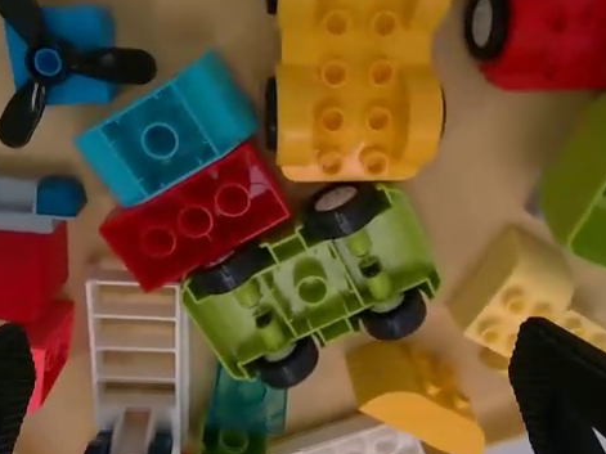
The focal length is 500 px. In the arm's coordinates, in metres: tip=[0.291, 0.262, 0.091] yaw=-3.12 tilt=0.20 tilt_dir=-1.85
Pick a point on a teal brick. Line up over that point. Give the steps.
Teal brick: at (165, 129)
Where the gripper would land: (258, 196)
Gap right in the picture: about -0.032 m
Gap up in the picture: about 0.025 m
Picture right, in the arm's axes = (cos(yaw), sin(yaw)) = (cos(-3.12), sin(-3.12)) = (-1.000, -0.022)
Picture up, in the arm's axes = (-sin(yaw), cos(yaw)) = (0.022, -1.000)
Move = gap right * picture right + gap up * picture up = -0.032 * (-1.000, -0.022) + 0.025 * (0.022, -1.000) = (0.033, -0.024) m
Goal = tip + move = (0.291, 0.262) + (0.033, -0.024) = (0.324, 0.238) m
Distance to move = sqrt(0.033^2 + (-0.024)^2) = 0.041 m
Lined up before the move (within 0.02 m)? 0.041 >= 0.02, so no
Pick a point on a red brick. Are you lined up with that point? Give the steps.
Red brick: at (194, 217)
Where the gripper would land: (258, 196)
Gap right in the picture: about -0.024 m
Gap up in the picture: about -0.008 m
Picture right, in the arm's axes = (cos(yaw), sin(yaw)) = (cos(-3.12), sin(-3.12)) = (-1.000, -0.022)
Picture up, in the arm's axes = (-sin(yaw), cos(yaw)) = (0.022, -1.000)
Move = gap right * picture right + gap up * picture up = -0.024 * (-1.000, -0.022) + (-0.008) * (0.022, -1.000) = (0.024, 0.009) m
Goal = tip + move = (0.291, 0.262) + (0.024, 0.009) = (0.315, 0.271) m
Distance to move = sqrt(0.024^2 + 0.009^2) = 0.026 m
Lined up (within 0.02 m)? 0.026 >= 0.02, so no
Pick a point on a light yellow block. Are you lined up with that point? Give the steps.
Light yellow block: at (519, 292)
Where the gripper would land: (258, 196)
Gap right in the picture: about 0.109 m
Gap up in the picture: about -0.047 m
Picture right, in the arm's axes = (cos(yaw), sin(yaw)) = (cos(-3.12), sin(-3.12)) = (-1.000, -0.022)
Picture up, in the arm's axes = (-sin(yaw), cos(yaw)) = (0.022, -1.000)
Move = gap right * picture right + gap up * picture up = 0.109 * (-1.000, -0.022) + (-0.047) * (0.022, -1.000) = (-0.110, 0.045) m
Goal = tip + move = (0.291, 0.262) + (-0.110, 0.045) = (0.181, 0.307) m
Distance to move = sqrt((-0.110)^2 + 0.045^2) = 0.119 m
Lined up (within 0.02 m)? 0.119 >= 0.02, so no
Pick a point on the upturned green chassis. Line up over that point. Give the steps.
Upturned green chassis: at (312, 290)
Where the gripper would land: (258, 196)
Gap right in the picture: about 0.021 m
Gap up in the picture: about -0.042 m
Picture right, in the arm's axes = (cos(yaw), sin(yaw)) = (cos(-3.12), sin(-3.12)) = (-1.000, -0.022)
Picture up, in the arm's axes = (-sin(yaw), cos(yaw)) = (0.022, -1.000)
Move = gap right * picture right + gap up * picture up = 0.021 * (-1.000, -0.022) + (-0.042) * (0.022, -1.000) = (-0.022, 0.042) m
Goal = tip + move = (0.291, 0.262) + (-0.022, 0.042) = (0.269, 0.304) m
Distance to move = sqrt((-0.022)^2 + 0.042^2) = 0.047 m
Lined up before the move (within 0.02 m)? 0.047 >= 0.02, so no
